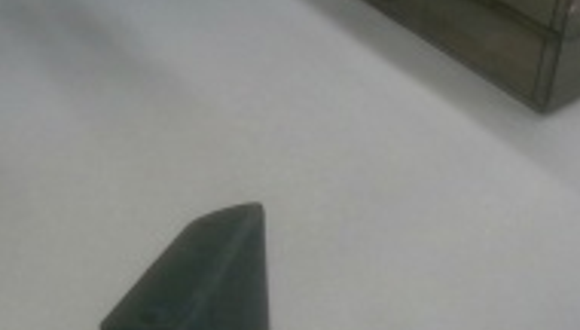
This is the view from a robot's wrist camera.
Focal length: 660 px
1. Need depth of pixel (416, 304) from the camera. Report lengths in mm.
207mm
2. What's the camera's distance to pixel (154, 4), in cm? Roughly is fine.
37cm
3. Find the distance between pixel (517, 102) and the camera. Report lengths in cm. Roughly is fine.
28cm
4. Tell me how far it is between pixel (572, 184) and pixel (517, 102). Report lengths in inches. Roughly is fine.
2in
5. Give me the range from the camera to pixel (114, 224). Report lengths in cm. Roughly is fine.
25cm
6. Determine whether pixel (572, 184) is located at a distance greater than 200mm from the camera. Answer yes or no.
yes
